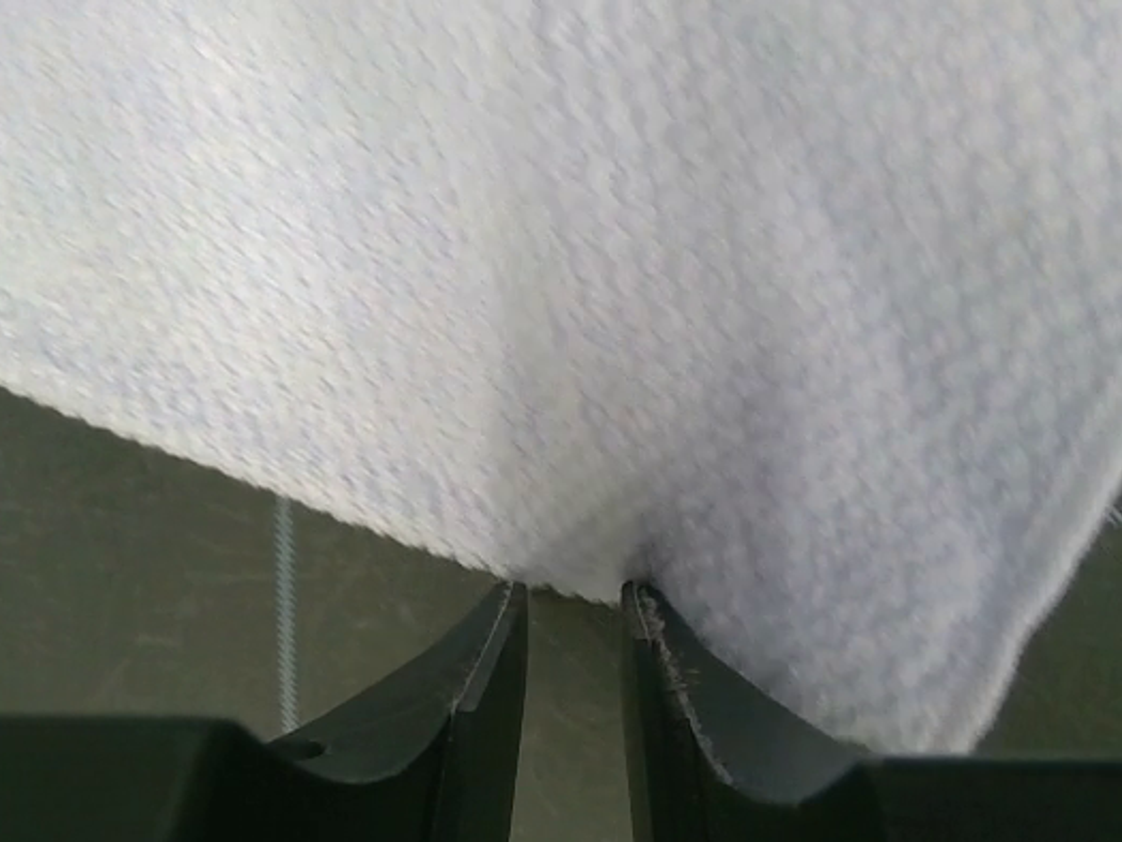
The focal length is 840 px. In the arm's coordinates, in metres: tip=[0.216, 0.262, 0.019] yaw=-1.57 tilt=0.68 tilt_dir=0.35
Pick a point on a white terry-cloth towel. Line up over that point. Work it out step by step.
White terry-cloth towel: pixel (800, 310)
Where the gripper would land: (573, 609)
Gap right in the image ≈ 0.037 m
Gap up in the image ≈ 0.053 m
Image right, in the arm's axes = (cos(yaw), sin(yaw)) = (cos(-1.57), sin(-1.57)) = (0.001, -1.000)
Image up, in the arm's axes = (-sin(yaw), cos(yaw)) = (1.000, 0.001)
Move = gap right × image right + gap up × image up = 0.037 × (0.001, -1.000) + 0.053 × (1.000, 0.001) = (0.053, -0.037) m
Goal = tip + move = (0.216, 0.262) + (0.053, -0.037) = (0.269, 0.225) m
Length of the move = √(0.053² + (-0.037)²) = 0.065 m
Lined up to begin with (within 0.02 m)? 0.065 ≥ 0.02, so no
